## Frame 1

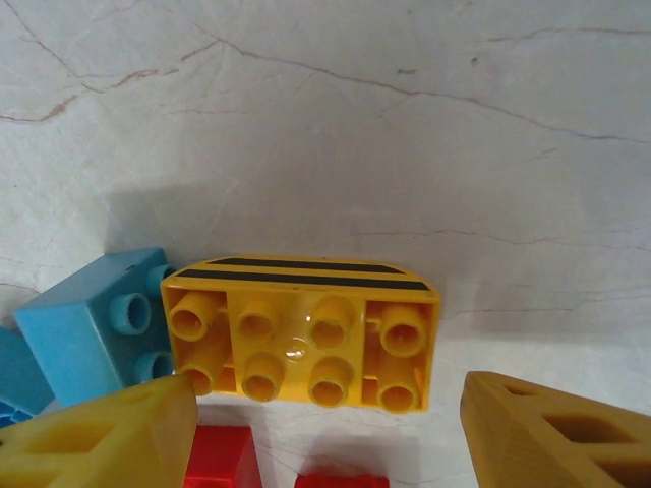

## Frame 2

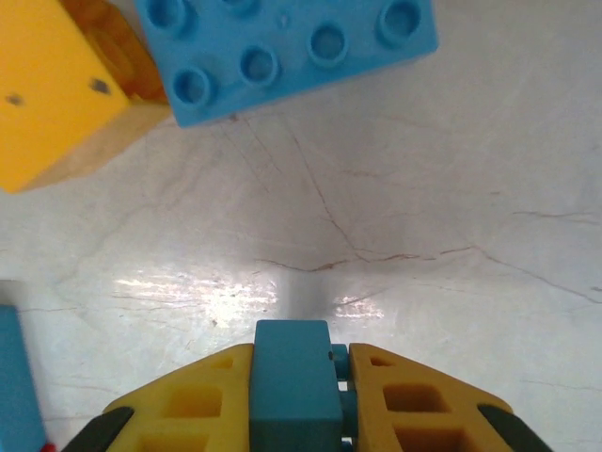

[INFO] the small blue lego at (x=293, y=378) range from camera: 0.079 m
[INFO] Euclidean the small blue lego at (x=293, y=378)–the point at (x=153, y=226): 0.069 m
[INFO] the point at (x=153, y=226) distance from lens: 0.119 m
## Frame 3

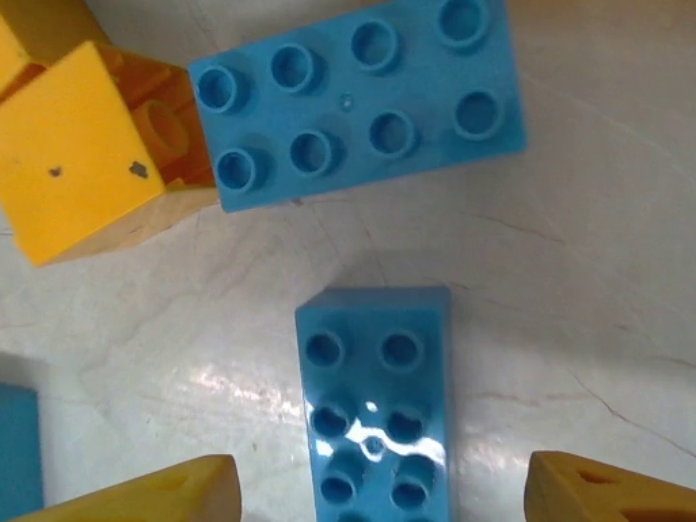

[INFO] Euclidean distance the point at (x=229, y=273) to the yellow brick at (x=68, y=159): 0.046 m
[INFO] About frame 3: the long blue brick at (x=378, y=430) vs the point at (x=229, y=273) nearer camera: the long blue brick at (x=378, y=430)
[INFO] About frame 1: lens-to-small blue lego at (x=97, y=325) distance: 0.084 m
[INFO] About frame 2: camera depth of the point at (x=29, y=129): 0.080 m
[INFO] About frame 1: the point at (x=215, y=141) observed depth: 0.098 m
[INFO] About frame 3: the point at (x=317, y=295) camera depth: 0.129 m
